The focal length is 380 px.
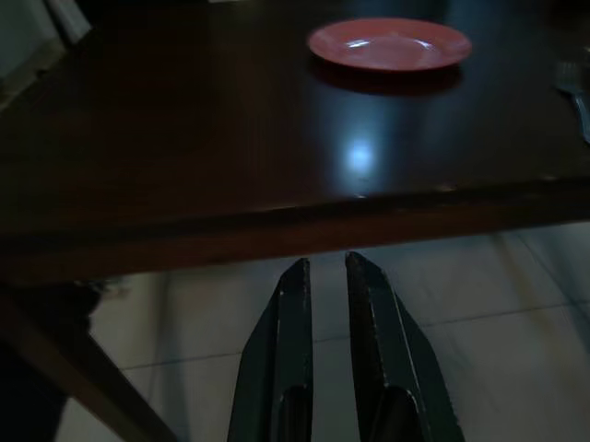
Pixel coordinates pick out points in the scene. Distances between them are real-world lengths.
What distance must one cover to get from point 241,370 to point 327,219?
21.7cm

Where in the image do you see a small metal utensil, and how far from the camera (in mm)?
[573,87], 373 mm

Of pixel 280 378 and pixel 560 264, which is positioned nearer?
pixel 280 378

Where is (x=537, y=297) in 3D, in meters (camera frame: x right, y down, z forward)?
(0.631, 0.198, 1.007)

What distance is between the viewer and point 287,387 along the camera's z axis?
0.07 metres

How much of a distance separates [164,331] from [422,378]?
0.98 metres

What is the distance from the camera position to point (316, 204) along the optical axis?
0.917 ft

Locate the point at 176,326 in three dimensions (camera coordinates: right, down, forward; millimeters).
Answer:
(-306, 259, 955)

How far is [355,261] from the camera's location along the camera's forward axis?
91 mm

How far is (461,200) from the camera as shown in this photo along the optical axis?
28.4cm

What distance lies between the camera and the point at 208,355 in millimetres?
901

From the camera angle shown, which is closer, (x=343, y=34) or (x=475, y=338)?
(x=343, y=34)

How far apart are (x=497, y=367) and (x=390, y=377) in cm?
97.3

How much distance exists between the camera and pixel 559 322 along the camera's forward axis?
0.95 metres

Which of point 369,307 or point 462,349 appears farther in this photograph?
point 462,349

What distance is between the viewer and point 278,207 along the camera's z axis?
27.9 centimetres

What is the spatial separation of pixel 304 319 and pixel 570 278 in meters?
1.22

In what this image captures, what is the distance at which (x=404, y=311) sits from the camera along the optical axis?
0.258ft
